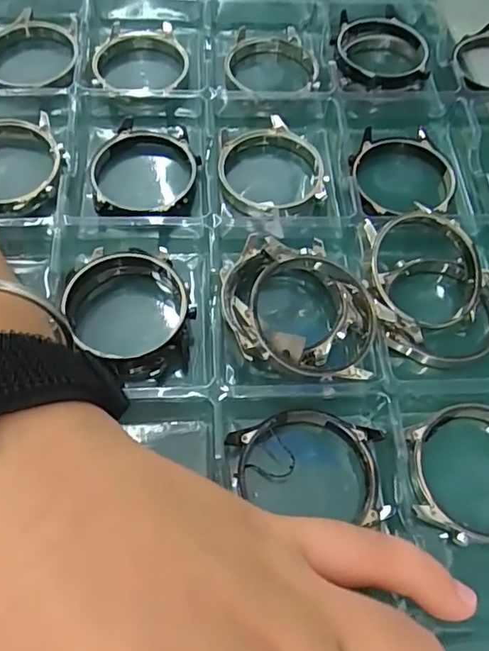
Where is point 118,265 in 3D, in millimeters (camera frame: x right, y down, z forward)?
(-48, -23, 209)

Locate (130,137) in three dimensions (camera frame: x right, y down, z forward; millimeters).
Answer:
(-52, -85, 248)

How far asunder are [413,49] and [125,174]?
0.16m

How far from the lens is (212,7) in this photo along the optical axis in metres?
0.28

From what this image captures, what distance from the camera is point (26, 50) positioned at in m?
0.28

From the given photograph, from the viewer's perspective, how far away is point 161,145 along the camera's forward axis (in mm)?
251

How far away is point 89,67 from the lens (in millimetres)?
262

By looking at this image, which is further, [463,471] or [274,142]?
[274,142]

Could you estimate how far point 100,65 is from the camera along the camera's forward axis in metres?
0.27

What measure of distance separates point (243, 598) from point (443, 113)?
9.63 inches

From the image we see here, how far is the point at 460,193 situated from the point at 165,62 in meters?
0.16

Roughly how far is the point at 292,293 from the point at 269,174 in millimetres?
57

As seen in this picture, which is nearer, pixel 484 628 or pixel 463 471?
pixel 484 628

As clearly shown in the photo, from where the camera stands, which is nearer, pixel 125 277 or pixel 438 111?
pixel 125 277

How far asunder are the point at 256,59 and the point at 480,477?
232 millimetres

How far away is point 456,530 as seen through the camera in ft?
0.57

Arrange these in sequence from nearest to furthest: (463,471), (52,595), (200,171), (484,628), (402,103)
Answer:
(52,595) → (484,628) → (463,471) → (200,171) → (402,103)

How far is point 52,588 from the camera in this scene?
99 millimetres

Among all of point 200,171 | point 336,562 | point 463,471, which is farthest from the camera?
point 200,171

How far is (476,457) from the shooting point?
192mm

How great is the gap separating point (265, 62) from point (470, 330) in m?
0.18

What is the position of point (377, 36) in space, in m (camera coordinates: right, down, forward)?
(0.068, -0.148, 0.282)

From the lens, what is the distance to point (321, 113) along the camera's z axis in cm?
26.4
